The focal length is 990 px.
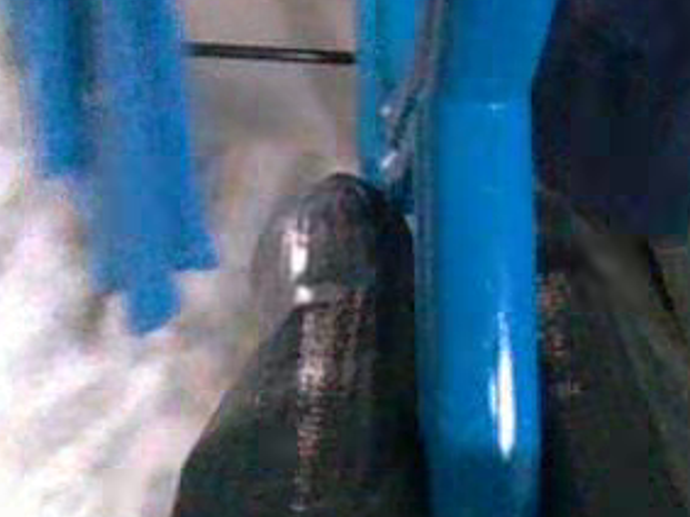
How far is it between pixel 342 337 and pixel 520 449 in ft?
0.046

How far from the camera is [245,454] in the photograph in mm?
61

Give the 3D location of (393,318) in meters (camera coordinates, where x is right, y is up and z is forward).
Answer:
(0.003, -0.004, 0.069)

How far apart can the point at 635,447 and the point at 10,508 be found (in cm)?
83.2

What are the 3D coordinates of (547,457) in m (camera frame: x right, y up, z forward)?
(0.013, -0.012, 0.063)

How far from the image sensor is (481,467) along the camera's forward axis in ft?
0.200

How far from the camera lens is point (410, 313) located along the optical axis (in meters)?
0.070

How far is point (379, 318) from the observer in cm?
6.9

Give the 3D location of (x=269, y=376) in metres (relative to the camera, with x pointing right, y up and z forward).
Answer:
(-0.005, -0.008, 0.066)

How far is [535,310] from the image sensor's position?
6.2 centimetres

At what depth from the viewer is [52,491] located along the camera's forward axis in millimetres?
830

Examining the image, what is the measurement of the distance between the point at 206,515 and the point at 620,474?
25 millimetres

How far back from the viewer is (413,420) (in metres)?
0.064

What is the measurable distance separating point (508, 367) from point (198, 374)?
34.26 inches

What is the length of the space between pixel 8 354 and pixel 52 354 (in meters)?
0.038

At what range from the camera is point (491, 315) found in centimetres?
6.2

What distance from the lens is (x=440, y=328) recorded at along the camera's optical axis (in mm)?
62
